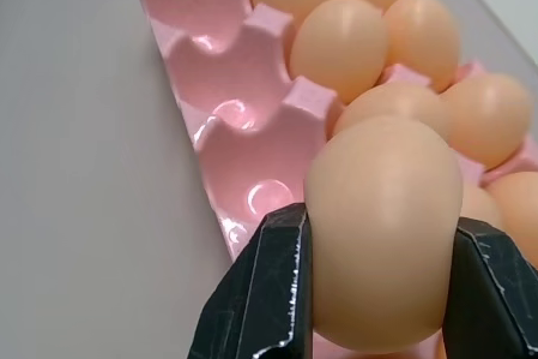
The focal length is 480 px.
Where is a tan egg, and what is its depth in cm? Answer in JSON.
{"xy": [384, 183], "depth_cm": 8.4}
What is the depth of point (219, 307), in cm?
6.5
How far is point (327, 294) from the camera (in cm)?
8.3
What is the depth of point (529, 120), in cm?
20.3
